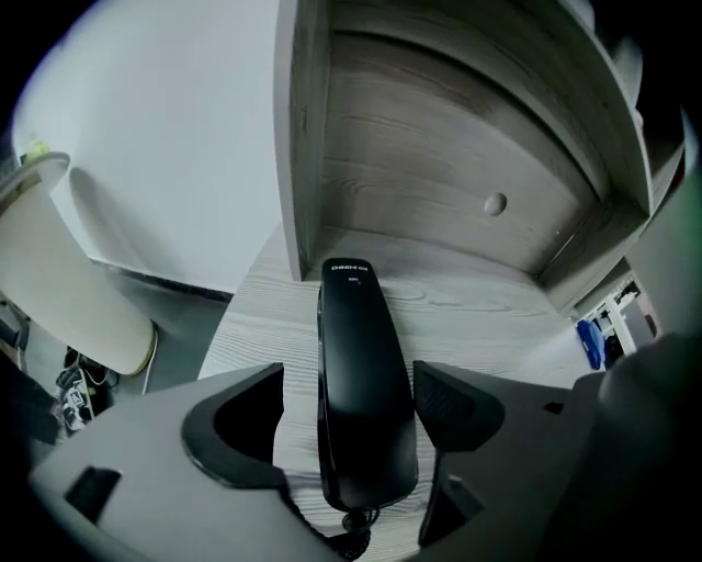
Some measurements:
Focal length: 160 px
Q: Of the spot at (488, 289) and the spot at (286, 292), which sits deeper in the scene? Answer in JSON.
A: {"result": "spot at (488, 289)"}
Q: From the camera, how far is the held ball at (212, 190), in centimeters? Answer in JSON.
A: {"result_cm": null}
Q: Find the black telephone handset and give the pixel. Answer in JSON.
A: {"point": [361, 373]}
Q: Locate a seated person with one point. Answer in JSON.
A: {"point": null}
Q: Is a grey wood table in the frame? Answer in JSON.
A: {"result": true}
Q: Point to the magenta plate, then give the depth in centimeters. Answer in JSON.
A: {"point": null, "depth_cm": null}
